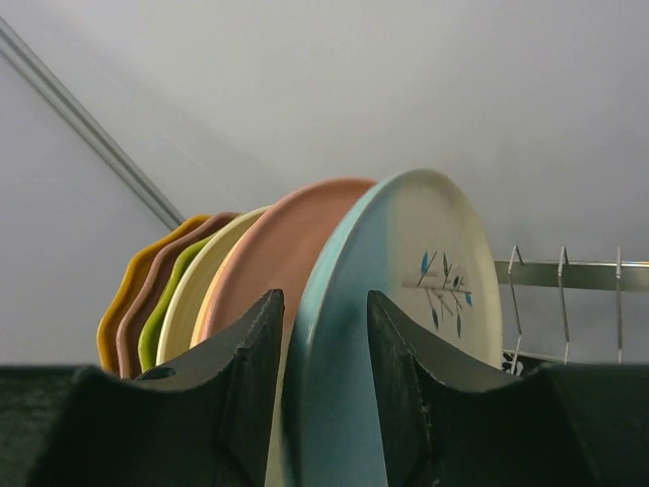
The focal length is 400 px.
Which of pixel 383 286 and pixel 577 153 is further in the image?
pixel 577 153

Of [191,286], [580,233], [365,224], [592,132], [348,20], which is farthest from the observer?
[580,233]

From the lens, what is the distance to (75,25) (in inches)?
19.38

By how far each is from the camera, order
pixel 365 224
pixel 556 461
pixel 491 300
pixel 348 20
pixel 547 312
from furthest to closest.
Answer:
pixel 547 312, pixel 348 20, pixel 491 300, pixel 365 224, pixel 556 461

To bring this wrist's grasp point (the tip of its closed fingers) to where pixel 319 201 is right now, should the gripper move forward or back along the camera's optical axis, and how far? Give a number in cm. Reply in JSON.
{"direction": "forward", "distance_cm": 5.4}

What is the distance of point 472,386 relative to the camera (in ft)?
0.208

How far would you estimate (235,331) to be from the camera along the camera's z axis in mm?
102

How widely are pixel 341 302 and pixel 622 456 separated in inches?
4.62

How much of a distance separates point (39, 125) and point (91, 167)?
0.095 m

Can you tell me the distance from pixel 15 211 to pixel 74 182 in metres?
0.096

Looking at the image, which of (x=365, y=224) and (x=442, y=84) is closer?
(x=365, y=224)

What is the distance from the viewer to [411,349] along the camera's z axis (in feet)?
0.290

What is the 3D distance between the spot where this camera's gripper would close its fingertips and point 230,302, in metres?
0.040

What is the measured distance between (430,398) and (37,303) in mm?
754

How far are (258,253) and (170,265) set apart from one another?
0.095 metres

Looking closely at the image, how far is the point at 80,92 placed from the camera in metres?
0.610

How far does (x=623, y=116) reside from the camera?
28.7cm

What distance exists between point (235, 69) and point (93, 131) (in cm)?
37.8

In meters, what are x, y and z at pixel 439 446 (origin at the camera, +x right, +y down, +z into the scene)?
(0.017, 0.030, 0.060)

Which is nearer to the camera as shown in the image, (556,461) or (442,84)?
(556,461)

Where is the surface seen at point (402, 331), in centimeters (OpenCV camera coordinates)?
(1.9, 2.1, 10.0)

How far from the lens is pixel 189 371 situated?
0.074 meters

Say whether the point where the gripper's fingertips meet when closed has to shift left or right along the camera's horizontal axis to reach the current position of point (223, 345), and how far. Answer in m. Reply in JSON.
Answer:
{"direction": "left", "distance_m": 0.023}

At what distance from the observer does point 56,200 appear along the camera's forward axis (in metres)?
0.644

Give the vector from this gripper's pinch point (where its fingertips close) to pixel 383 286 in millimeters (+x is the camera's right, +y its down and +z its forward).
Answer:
(26, -3, 24)

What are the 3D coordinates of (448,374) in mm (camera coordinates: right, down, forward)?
(22, 23, 72)

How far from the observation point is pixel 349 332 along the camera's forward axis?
149mm
